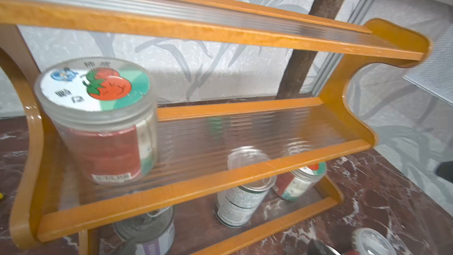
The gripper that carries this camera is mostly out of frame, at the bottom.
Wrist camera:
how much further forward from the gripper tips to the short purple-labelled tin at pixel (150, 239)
Approximately 0.079 m.

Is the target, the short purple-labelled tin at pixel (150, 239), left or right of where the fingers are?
Left!

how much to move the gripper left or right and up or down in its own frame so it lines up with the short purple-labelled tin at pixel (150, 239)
0.082 m left, 0.094 m down.

